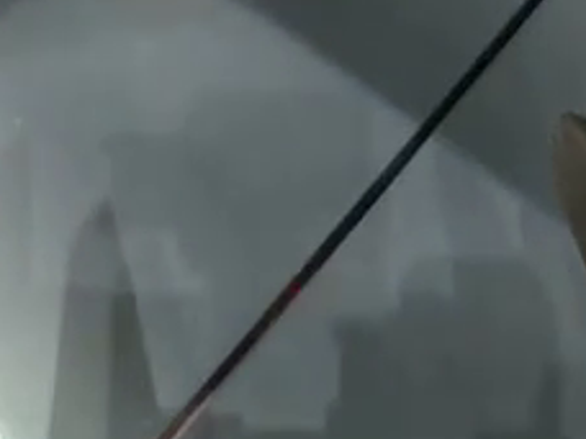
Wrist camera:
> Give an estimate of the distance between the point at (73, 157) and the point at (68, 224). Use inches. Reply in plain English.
The vector from the point at (73, 157) to the point at (68, 224) has a length of 0.7 inches.
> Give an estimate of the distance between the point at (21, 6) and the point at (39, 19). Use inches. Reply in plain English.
The vector from the point at (21, 6) to the point at (39, 19) has a length of 0.3 inches.
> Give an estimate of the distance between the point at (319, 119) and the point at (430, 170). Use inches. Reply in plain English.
The vector from the point at (319, 119) to the point at (430, 170) has a length of 1.2 inches.
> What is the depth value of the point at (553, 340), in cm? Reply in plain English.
The depth of the point at (553, 340) is 21.0 centimetres.
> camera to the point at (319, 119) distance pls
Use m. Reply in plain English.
Seen from the camera, the point at (319, 119) lies at a depth of 0.223 metres.
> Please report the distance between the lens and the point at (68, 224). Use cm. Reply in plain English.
The range from the camera to the point at (68, 224) is 20.2 centimetres.
